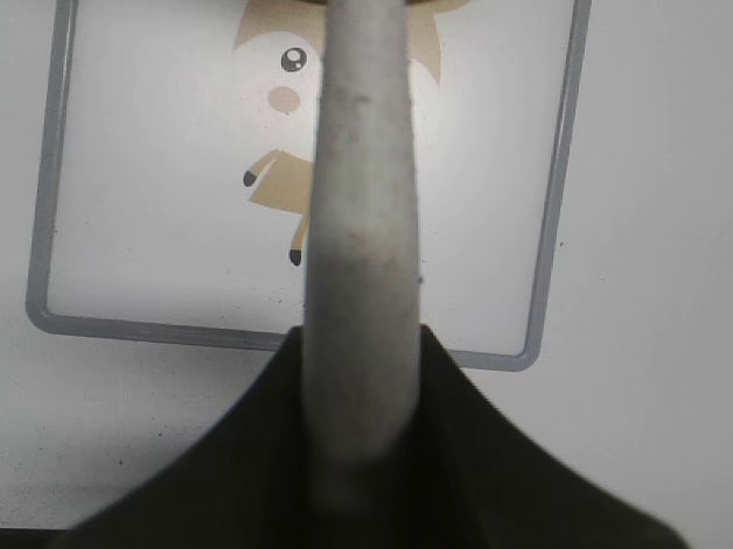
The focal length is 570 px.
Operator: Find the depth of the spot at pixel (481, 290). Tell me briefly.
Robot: Seen from the camera, the spot at pixel (481, 290) lies at a depth of 26.4 cm.
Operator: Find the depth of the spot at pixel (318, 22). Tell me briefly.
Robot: Seen from the camera, the spot at pixel (318, 22) lies at a depth of 24.0 cm.
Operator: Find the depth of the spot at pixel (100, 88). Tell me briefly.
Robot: Seen from the camera, the spot at pixel (100, 88) lies at a depth of 23.3 cm.
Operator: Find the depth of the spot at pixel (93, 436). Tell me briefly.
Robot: Seen from the camera, the spot at pixel (93, 436) lies at a depth of 25.4 cm.
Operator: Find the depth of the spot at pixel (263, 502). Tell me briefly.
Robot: Seen from the camera, the spot at pixel (263, 502) lies at a depth of 6.4 cm.
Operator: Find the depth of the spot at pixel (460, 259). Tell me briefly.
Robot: Seen from the camera, the spot at pixel (460, 259) lies at a depth of 26.1 cm.
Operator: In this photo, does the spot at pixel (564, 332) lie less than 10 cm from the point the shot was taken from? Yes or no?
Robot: No.
